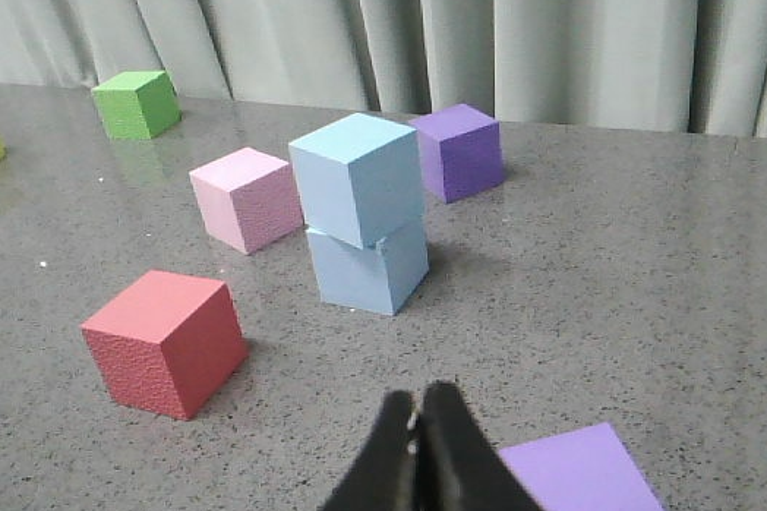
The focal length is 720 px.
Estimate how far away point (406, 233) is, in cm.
49.8
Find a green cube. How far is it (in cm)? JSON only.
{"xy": [135, 101], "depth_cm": 81.4}
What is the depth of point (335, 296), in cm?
51.3
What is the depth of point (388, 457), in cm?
9.0
